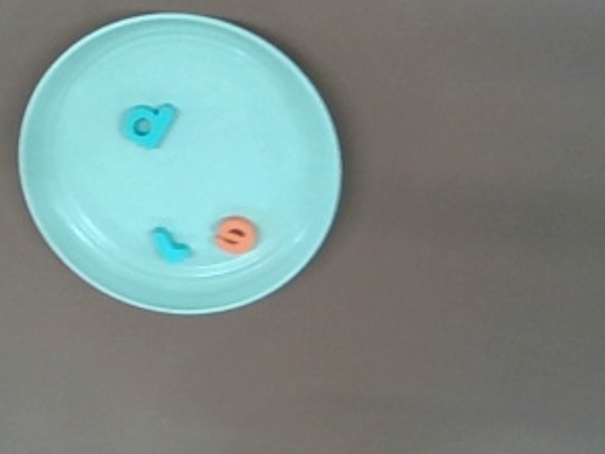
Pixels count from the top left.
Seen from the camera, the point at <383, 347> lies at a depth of 57.1 centimeters.
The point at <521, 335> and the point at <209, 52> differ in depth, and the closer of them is the point at <209, 52>.
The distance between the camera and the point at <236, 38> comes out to 45.6 centimeters.
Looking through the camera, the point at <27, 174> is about 48.6 centimeters away.
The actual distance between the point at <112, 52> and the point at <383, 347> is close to 27.3 centimeters.
